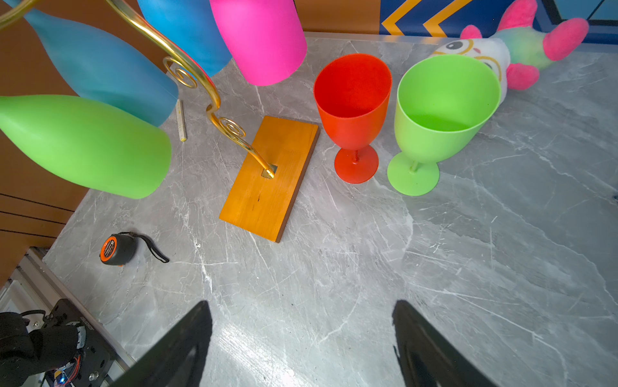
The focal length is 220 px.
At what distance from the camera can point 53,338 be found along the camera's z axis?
0.366 meters

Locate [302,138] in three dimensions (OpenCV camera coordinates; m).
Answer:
(0.001, -0.084, 0.402)

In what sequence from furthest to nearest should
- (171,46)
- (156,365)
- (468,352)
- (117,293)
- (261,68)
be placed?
1. (117,293)
2. (468,352)
3. (261,68)
4. (171,46)
5. (156,365)

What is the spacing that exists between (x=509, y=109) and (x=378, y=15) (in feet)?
1.007

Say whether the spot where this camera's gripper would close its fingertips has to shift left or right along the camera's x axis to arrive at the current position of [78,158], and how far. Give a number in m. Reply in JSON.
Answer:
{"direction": "left", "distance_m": 0.181}

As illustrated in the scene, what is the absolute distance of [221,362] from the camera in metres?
0.327

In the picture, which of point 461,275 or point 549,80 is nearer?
point 461,275

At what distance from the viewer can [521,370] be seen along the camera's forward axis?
0.239 meters

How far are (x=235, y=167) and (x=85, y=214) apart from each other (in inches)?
16.11

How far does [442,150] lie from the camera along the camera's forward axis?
0.693 feet

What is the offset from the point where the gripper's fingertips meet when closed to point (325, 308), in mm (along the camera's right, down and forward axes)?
(36, 113, 219)

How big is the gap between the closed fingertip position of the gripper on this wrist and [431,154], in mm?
204

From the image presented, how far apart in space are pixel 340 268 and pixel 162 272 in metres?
0.334

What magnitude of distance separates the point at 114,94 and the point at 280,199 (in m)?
0.245

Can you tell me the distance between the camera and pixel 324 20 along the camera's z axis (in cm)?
52.3

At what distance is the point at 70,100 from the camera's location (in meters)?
0.183

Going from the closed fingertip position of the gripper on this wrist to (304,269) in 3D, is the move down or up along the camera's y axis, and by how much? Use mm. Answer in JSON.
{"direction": "down", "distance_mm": 70}

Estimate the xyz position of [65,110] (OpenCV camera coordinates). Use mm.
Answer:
(-191, -58, 175)

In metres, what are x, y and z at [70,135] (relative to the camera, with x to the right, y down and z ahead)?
(-0.183, -0.038, 0.172)

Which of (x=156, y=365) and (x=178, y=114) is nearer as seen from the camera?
(x=156, y=365)

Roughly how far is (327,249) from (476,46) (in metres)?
0.347

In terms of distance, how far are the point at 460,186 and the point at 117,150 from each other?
41.9cm

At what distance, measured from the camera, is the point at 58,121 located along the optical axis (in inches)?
6.67

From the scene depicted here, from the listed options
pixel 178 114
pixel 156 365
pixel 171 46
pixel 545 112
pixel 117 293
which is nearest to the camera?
pixel 156 365

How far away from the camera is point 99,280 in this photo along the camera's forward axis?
0.446 metres

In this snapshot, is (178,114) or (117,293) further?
(178,114)

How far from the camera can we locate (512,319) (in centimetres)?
25.5
